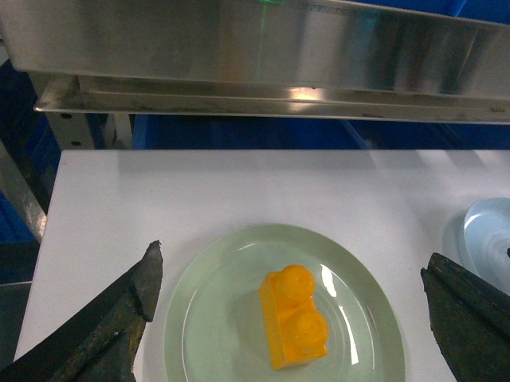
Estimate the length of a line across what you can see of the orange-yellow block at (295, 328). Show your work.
Real size ~ 6.3 cm
Endpoints: (285, 267), (302, 364)
Apparent size = sqrt((302 - 285)**2 + (364 - 267)**2) = 98 px
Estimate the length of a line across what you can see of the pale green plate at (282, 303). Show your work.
Real size ~ 17.5 cm
Endpoints: (170, 303), (388, 303)
Apparent size = 388 - 170 = 218 px
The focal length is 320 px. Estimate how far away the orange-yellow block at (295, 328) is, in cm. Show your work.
Depth = focal length * real size / apparent size = 320 * 6.3 / 98 = 20.6 cm
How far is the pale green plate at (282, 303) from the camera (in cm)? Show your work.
Depth = focal length * real size / apparent size = 320 * 17.5 / 218 = 25.7 cm
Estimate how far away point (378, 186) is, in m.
0.379
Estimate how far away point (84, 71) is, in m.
0.229
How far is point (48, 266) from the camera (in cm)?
25.4
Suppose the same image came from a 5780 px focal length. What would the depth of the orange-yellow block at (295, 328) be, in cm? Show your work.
Depth = focal length * real size / apparent size = 5780 * 6.3 / 98 = 371.6 cm
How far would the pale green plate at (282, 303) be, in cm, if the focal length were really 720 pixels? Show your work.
Depth = focal length * real size / apparent size = 720 * 17.5 / 218 = 57.8 cm
